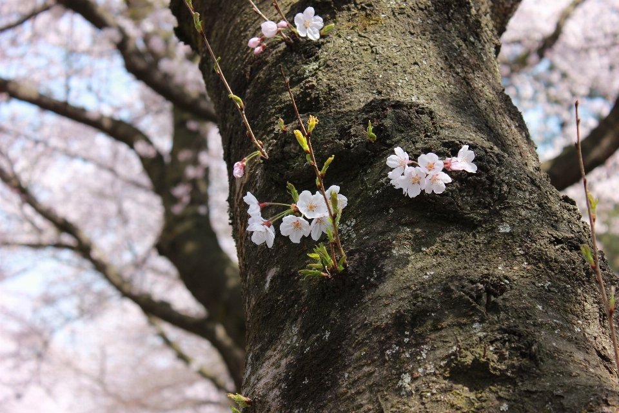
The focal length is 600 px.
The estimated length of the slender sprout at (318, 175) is eighteen centimetres.
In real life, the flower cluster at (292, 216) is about ten centimetres long.
